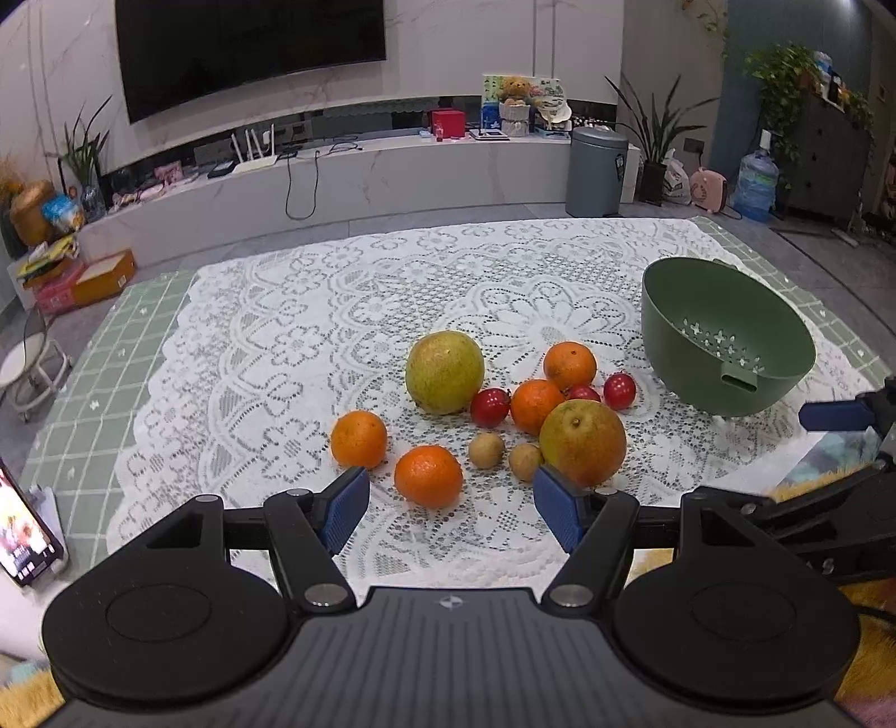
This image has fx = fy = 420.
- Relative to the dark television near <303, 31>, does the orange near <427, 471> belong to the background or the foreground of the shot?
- the foreground
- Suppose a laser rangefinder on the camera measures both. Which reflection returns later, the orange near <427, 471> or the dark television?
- the dark television
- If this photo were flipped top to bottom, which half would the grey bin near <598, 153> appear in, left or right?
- right
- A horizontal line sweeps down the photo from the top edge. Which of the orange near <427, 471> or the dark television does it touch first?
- the dark television
